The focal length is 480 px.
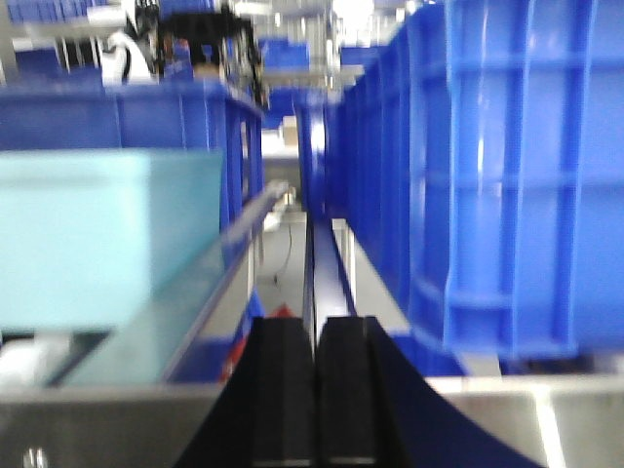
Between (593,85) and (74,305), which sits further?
(74,305)

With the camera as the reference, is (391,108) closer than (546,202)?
No

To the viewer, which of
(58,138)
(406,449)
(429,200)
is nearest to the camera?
(406,449)

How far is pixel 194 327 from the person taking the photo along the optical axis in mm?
286

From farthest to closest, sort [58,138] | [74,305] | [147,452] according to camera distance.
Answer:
[58,138] → [74,305] → [147,452]

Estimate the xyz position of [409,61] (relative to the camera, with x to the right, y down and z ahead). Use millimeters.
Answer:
(50, -80, 247)

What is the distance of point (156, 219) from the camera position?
0.294 metres

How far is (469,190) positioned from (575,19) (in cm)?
8.2

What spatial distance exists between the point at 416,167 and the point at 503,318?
8.4cm

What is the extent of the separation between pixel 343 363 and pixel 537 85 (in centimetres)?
16.9

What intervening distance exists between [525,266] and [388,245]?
0.126 metres

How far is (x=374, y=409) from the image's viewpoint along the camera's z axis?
83mm

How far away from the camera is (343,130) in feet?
1.907

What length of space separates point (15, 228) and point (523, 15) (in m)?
0.311

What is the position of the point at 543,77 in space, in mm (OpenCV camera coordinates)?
(99, -60, 208)

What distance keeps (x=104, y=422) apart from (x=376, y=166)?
259mm

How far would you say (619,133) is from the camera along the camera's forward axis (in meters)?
0.213

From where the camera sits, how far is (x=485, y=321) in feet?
0.764

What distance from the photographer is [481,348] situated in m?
0.234

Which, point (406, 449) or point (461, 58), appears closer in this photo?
point (406, 449)

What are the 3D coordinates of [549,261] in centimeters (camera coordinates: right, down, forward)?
(11.0, 2.0, 22.5)

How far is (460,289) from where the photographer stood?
230mm

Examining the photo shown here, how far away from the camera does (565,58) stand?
20.3 centimetres
